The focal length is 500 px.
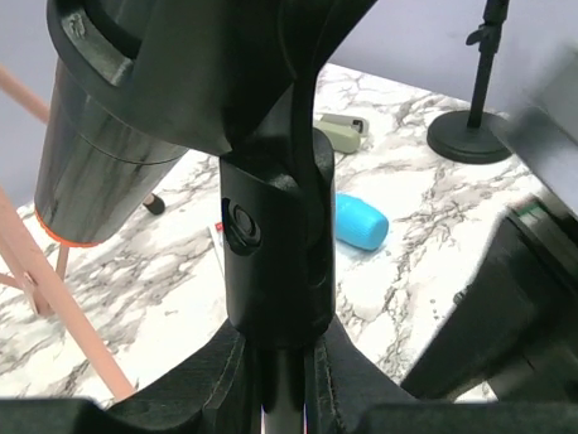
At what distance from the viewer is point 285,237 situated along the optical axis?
8.7 cm

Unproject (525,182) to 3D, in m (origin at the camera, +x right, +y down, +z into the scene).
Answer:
(0.275, -0.040, 0.565)

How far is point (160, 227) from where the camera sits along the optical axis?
54.9cm

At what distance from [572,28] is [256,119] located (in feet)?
2.226

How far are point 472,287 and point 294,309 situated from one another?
0.075m

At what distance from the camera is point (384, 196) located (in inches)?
22.17

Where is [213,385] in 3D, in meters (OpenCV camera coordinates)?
(-0.013, 0.029, 0.083)

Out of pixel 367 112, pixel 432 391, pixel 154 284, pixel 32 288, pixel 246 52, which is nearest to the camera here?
pixel 246 52

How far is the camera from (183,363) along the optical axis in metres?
0.094

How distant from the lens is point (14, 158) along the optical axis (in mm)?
587

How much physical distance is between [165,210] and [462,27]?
48.9cm

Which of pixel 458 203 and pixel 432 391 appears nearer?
pixel 432 391

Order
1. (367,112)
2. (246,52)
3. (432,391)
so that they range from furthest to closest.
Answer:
(367,112), (432,391), (246,52)

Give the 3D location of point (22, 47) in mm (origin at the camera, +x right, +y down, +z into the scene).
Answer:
(-284, -180, 550)

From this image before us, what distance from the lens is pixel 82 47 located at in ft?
0.265

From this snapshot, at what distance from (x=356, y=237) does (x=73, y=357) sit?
0.275 m

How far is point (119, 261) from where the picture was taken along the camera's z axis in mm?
511

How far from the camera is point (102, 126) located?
0.323ft

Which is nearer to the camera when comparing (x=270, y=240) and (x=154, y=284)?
(x=270, y=240)

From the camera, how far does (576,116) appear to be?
0.294 ft

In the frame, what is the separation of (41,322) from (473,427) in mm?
492

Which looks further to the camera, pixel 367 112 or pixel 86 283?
pixel 367 112

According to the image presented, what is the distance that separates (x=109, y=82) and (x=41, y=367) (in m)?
0.406
